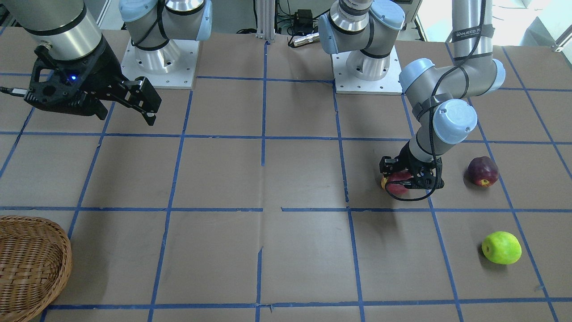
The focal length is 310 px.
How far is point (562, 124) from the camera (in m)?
1.045
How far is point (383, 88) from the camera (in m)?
1.082
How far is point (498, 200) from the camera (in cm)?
89.8
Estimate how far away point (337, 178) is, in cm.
91.1
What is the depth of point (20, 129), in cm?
94.2
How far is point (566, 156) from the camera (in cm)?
98.7
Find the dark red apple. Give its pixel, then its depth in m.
(482, 171), 0.872 m
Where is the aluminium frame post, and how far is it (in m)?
(265, 9), 1.089 m
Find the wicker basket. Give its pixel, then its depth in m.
(35, 254), 0.748 m
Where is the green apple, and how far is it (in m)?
(500, 247), 0.762 m
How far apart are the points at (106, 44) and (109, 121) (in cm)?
62.2
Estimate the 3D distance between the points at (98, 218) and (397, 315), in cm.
79.8
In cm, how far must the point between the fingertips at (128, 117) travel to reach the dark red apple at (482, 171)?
89.7
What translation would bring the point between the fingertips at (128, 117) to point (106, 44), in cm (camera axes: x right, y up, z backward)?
3.9, 8.2, 13.7
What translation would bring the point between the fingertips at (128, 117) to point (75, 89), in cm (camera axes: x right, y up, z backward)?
2.2, 1.0, 17.6
